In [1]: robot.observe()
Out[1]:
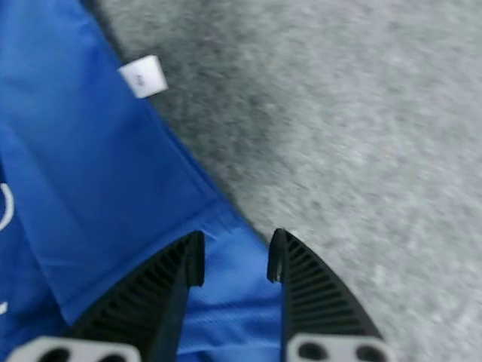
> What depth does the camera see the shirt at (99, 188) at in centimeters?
15.4 centimeters, roughly.
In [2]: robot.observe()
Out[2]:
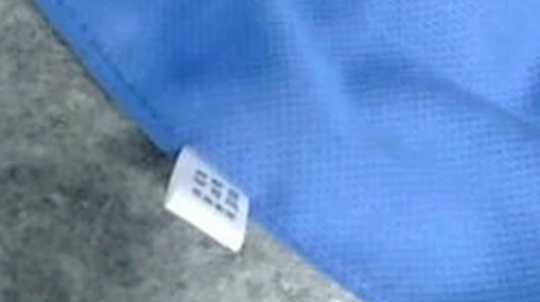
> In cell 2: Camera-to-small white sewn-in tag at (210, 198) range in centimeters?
Looks like 17.1 centimeters.
